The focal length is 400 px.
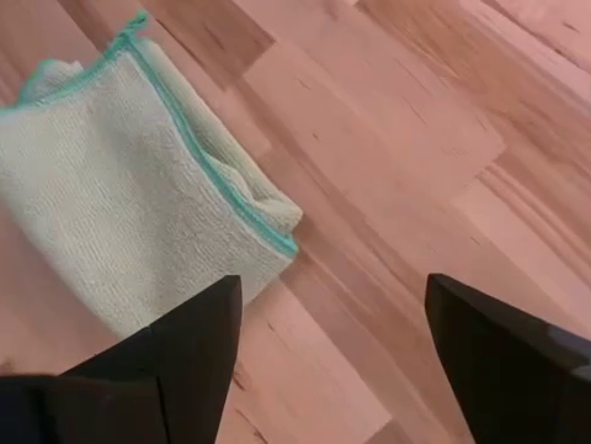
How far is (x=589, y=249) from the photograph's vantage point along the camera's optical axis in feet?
0.575

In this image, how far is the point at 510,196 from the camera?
0.189m

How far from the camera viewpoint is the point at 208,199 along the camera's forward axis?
20.8 cm

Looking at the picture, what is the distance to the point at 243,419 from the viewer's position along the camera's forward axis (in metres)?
0.203

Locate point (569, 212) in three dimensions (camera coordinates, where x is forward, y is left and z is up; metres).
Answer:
(0.180, -0.125, 0.004)

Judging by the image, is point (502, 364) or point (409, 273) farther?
point (409, 273)

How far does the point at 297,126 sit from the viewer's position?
8.98 inches

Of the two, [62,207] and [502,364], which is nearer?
[502,364]

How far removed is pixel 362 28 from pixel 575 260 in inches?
6.42

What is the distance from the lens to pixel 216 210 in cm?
20.6

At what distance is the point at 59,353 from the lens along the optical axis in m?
0.242

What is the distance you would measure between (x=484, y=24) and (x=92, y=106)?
0.727 ft

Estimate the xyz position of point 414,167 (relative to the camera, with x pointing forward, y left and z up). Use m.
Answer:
(0.205, -0.061, 0.028)

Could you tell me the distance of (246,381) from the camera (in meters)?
0.206

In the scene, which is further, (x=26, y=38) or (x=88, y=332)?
(x=26, y=38)

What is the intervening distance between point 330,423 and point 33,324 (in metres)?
0.194

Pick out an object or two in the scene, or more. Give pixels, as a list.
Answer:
- towel (122,210)

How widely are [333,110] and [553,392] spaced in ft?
0.614
